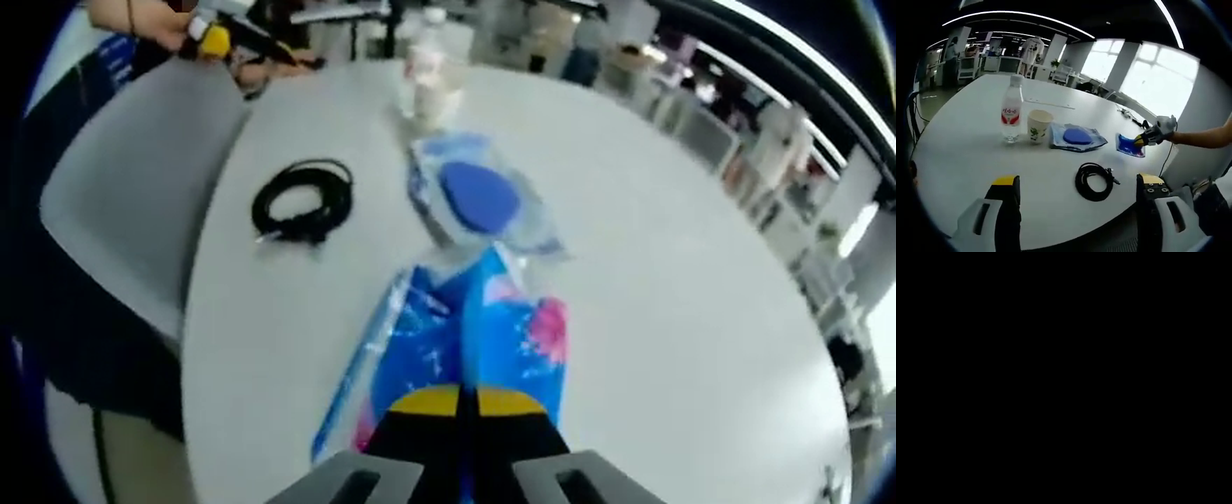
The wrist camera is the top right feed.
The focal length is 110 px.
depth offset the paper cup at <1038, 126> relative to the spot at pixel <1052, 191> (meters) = 0.06
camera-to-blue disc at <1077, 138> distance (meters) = 0.39
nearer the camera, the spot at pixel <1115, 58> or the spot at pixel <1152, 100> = spot at pixel <1152, 100>
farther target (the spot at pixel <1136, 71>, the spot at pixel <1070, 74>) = spot at pixel <1070, 74>
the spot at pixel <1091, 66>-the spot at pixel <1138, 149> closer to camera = spot at pixel <1138, 149>
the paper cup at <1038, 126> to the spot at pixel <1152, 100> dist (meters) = 2.55
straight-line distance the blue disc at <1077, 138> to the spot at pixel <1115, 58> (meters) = 3.48
